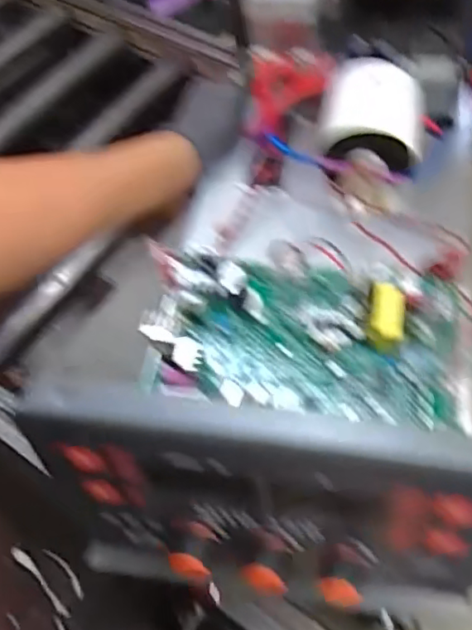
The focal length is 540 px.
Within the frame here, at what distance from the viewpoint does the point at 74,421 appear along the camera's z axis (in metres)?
0.249

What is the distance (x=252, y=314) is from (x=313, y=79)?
0.673ft

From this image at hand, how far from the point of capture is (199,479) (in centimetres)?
27.0

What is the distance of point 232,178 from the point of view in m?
0.474

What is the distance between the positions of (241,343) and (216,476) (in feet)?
0.447

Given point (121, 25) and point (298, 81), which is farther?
point (121, 25)

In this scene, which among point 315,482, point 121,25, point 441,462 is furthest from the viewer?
point 121,25

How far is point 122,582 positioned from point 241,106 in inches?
17.95

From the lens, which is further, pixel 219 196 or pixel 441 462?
pixel 219 196

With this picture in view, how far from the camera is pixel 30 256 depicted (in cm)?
37.9

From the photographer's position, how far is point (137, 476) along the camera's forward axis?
11.14 inches

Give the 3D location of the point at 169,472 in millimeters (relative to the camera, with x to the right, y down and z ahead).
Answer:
(-30, 74, 273)

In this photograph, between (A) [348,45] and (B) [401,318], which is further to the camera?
(A) [348,45]

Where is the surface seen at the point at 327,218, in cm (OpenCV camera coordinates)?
(8.1, -8.4, 45.9)

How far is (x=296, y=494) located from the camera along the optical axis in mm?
260

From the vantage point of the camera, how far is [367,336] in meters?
0.362

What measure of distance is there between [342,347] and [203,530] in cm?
14.3

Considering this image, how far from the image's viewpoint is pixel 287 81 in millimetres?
451

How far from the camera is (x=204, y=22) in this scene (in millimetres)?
952

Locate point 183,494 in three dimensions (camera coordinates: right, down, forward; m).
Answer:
(-0.024, 0.090, 0.289)

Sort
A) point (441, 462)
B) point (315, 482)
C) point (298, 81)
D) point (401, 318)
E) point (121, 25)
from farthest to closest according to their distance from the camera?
point (121, 25) > point (298, 81) > point (401, 318) > point (315, 482) > point (441, 462)

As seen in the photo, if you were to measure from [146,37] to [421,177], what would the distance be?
80.2cm

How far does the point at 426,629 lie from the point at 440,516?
0.337 metres
